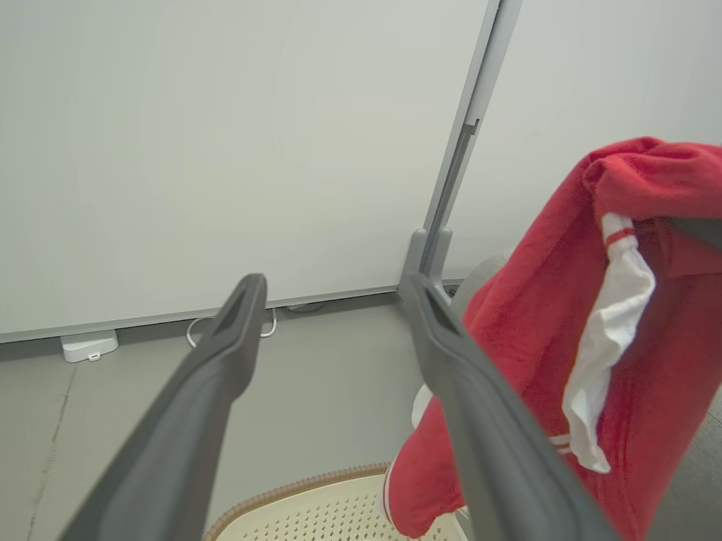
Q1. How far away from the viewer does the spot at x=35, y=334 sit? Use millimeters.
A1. Roughly 620 mm.

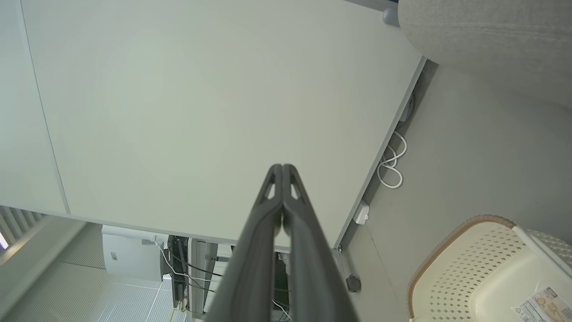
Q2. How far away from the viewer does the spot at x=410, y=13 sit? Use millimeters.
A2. Roughly 302 mm.

